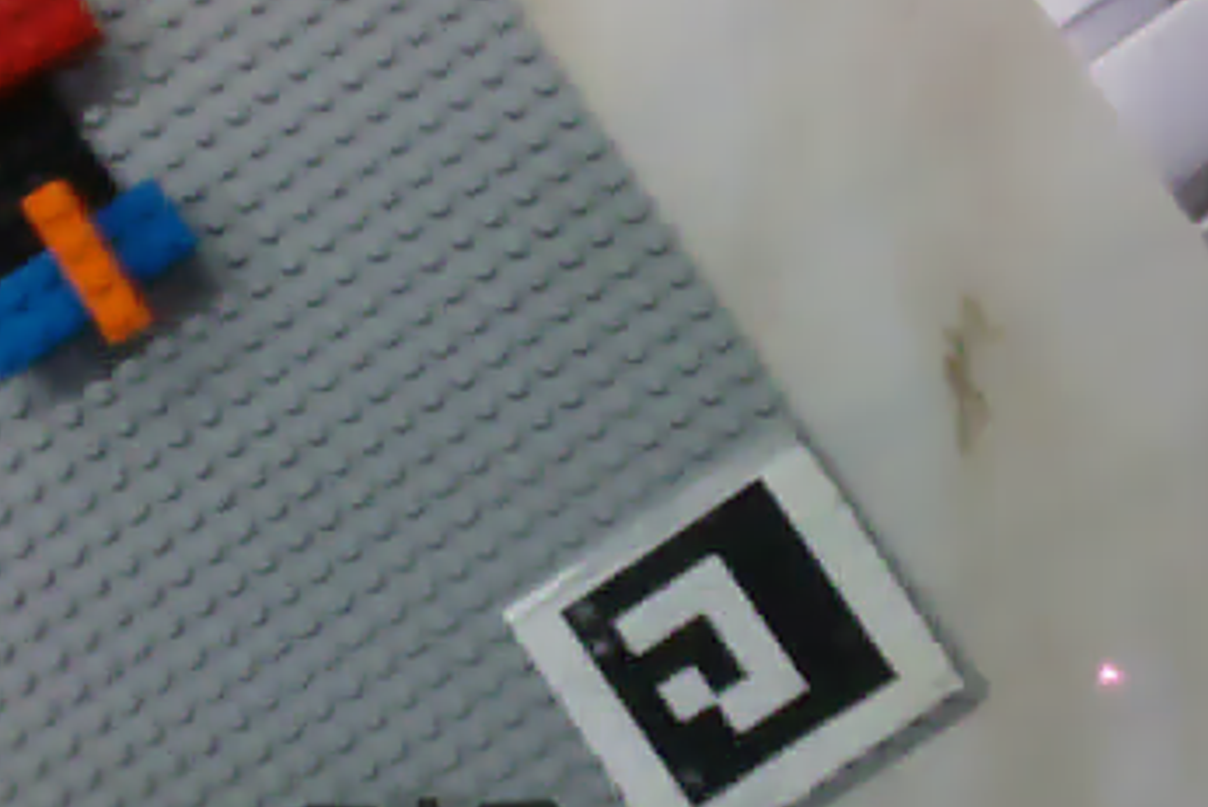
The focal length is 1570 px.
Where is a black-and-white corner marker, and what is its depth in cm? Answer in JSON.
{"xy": [731, 644], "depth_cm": 32.7}
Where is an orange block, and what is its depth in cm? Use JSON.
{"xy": [71, 235], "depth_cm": 31.5}
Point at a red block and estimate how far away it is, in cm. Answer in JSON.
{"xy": [22, 33], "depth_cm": 31.6}
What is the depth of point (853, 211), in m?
0.326
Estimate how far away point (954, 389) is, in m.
0.327
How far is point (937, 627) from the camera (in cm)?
32.9
